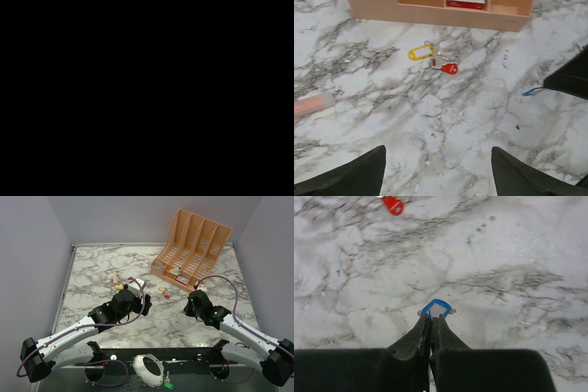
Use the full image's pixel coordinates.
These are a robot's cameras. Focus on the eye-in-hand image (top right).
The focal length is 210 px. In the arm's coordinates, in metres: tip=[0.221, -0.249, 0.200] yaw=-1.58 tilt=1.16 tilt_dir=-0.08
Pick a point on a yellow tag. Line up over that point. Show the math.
Yellow tag: at (421, 52)
Spot straight below the gripper: (425, 169)
Offset right in the image ≈ -0.014 m
Offset up in the image ≈ 0.208 m
Image right, in the arm's axes = (cos(yaw), sin(yaw)) = (cos(-1.58), sin(-1.58)) = (-0.009, -1.000)
Image up, in the arm's axes = (-sin(yaw), cos(yaw)) = (1.000, -0.009)
Move = offset right * image right + offset up * image up = -0.014 * (-0.009, -1.000) + 0.208 * (1.000, -0.009) = (0.208, 0.012) m
New position = tip + move = (0.221, -0.249) + (0.208, 0.012) = (0.429, -0.237) m
Distance to move = sqrt(0.208^2 + 0.012^2) = 0.208 m
Lined up already (within 0.02 m)? 0.208 >= 0.02, so no
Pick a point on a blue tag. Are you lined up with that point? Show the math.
Blue tag: at (533, 91)
Spot straight below the gripper: (425, 169)
Offset right in the image ≈ 0.199 m
Offset up in the image ≈ 0.146 m
Image right, in the arm's axes = (cos(yaw), sin(yaw)) = (cos(-1.58), sin(-1.58)) = (-0.009, -1.000)
Image up, in the arm's axes = (-sin(yaw), cos(yaw)) = (1.000, -0.009)
Move = offset right * image right + offset up * image up = 0.199 * (-0.009, -1.000) + 0.146 * (1.000, -0.009) = (0.144, -0.200) m
New position = tip + move = (0.221, -0.249) + (0.144, -0.200) = (0.365, -0.449) m
Distance to move = sqrt(0.144^2 + (-0.200)^2) = 0.246 m
Lined up (within 0.02 m)? 0.246 >= 0.02, so no
